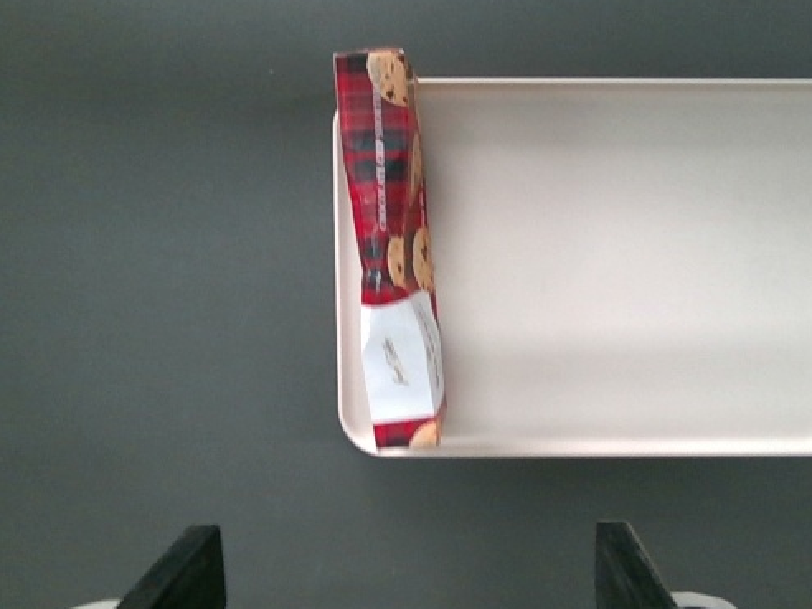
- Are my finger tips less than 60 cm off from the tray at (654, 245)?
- Yes
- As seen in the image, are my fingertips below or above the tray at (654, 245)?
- Below
